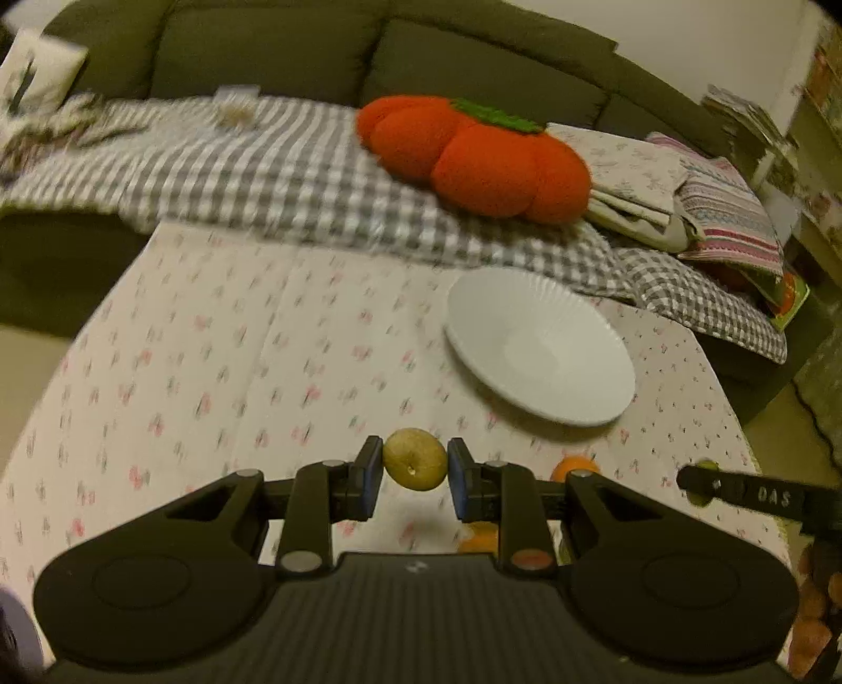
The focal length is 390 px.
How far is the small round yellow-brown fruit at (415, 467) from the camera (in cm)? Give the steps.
Real size ≈ 2.4 cm
Edge pixels: (415, 428), (415, 491)
Apparent size = 491 − 428 = 63 px
Distance from the camera = focal length × real size ÷ apparent size = 390 × 2.4 ÷ 63 = 14.9 cm
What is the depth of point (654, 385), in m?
0.439
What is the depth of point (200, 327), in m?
0.326
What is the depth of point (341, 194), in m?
0.450
